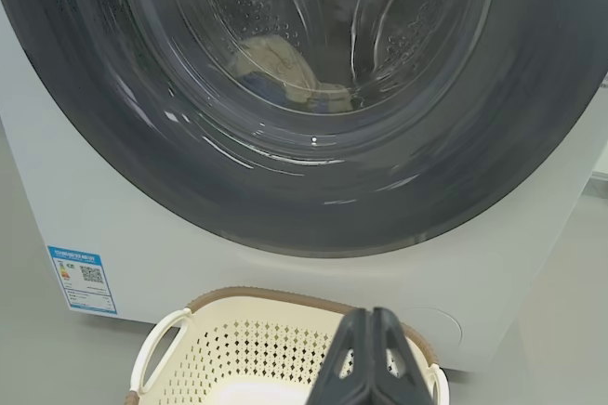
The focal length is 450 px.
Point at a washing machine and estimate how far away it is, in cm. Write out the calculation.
Pixel: (309, 106)
Edges: (12, 150), (601, 150)
Apparent size = 601 - 12 = 589 px
Real size: about 58.4 cm
Distance from the camera = focal length * real size / apparent size = 450 * 58.4 / 589 = 44.6 cm
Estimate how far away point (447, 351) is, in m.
0.613
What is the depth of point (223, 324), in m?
0.545
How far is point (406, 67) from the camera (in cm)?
42.3
